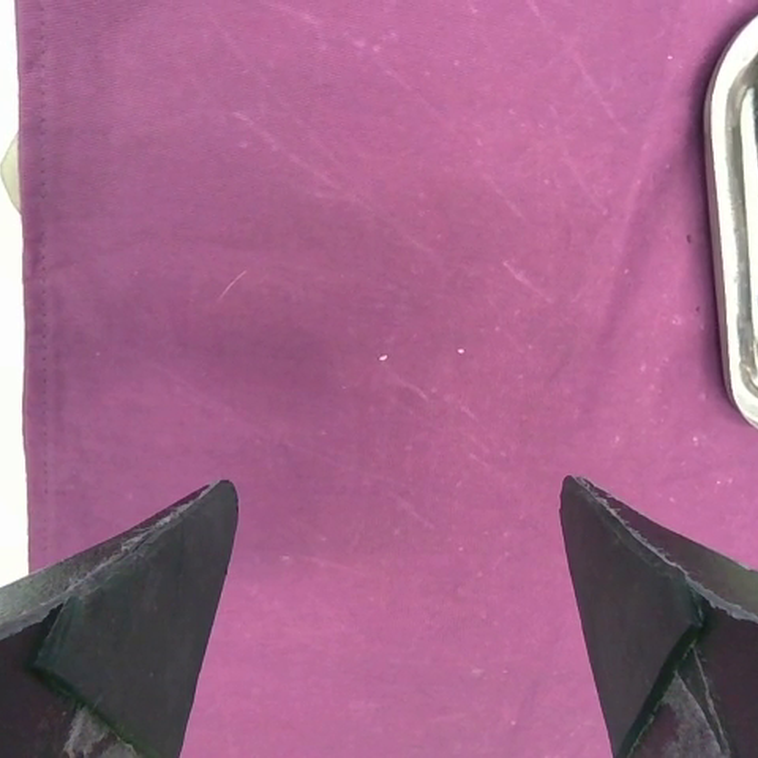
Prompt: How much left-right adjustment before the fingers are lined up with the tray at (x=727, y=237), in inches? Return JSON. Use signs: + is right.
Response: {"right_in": 4.7}

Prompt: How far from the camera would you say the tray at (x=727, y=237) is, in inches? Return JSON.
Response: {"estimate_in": 9.1}

